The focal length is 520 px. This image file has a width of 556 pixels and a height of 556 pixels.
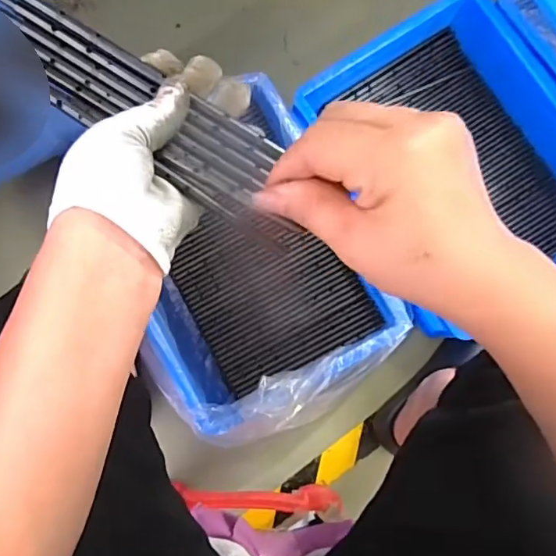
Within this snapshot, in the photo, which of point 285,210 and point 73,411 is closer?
point 73,411

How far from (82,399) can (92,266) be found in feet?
0.22

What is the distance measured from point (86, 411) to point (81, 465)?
32 millimetres

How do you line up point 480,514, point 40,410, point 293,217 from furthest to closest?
point 480,514 → point 293,217 → point 40,410

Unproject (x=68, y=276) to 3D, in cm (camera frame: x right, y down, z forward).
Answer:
(-10.3, -0.1, 24.4)

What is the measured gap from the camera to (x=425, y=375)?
0.74 m

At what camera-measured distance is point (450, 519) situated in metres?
0.44

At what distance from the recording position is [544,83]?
32.87 inches

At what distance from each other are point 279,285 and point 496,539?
39.7cm

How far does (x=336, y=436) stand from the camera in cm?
78.5

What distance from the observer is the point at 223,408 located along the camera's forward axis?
0.66 metres

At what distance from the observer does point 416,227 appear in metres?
0.24

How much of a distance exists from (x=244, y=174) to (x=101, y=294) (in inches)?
4.75

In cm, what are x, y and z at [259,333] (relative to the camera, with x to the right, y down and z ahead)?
(-2.9, 7.8, 72.3)

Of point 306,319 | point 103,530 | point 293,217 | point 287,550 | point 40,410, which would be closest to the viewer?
point 40,410

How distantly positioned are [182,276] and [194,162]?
0.43 metres

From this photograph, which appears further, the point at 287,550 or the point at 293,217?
the point at 287,550

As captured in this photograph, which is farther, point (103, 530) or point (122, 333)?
point (103, 530)

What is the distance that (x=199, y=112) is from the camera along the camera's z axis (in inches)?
12.49

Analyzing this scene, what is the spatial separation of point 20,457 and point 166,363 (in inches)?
17.08

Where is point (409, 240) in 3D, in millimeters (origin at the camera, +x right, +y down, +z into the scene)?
(55, -15, 240)

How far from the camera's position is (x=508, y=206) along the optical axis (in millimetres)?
913

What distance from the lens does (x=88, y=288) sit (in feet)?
0.81
